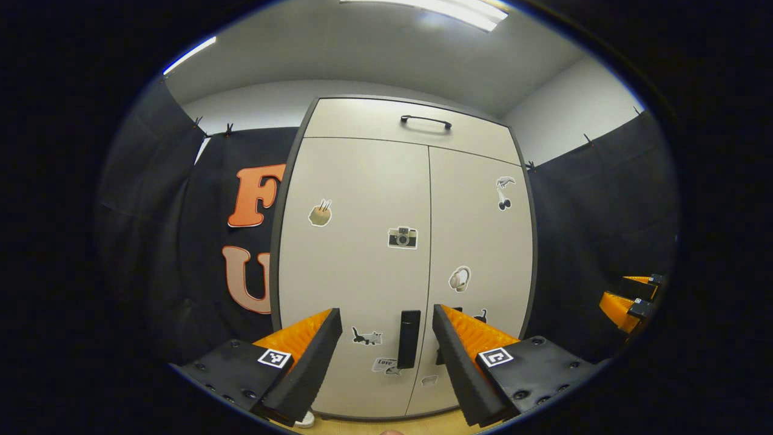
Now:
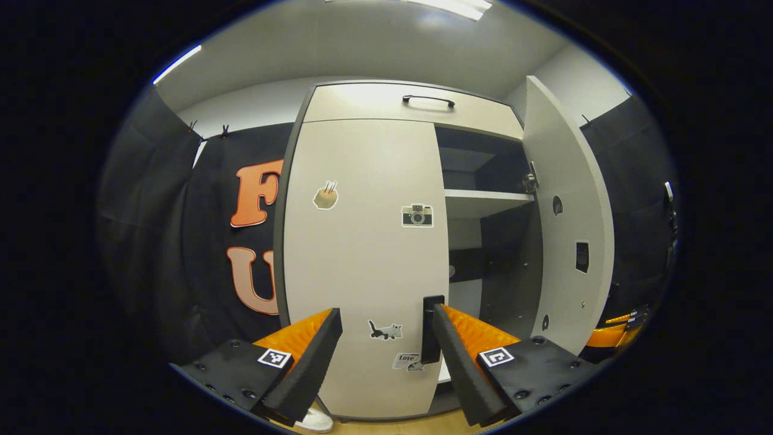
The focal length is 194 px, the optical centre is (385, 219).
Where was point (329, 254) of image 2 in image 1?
[321, 267]
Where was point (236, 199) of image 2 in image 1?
[235, 200]
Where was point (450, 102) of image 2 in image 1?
[447, 123]
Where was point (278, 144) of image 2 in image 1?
[280, 149]
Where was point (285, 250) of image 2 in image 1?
[280, 261]
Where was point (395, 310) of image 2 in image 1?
[377, 319]
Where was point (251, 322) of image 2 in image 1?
[241, 320]
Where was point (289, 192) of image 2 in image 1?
[286, 205]
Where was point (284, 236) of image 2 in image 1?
[280, 248]
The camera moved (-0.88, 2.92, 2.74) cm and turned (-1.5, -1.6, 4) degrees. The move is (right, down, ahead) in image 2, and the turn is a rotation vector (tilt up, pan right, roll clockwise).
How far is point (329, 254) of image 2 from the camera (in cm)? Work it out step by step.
Match in image 1: (321, 267)
Lens distortion: too large to triangulate
Estimated depth ≈ 27.4 cm
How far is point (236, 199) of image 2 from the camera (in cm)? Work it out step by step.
Match in image 1: (235, 200)
Lens distortion: too large to triangulate
Estimated depth ≈ 63.4 cm
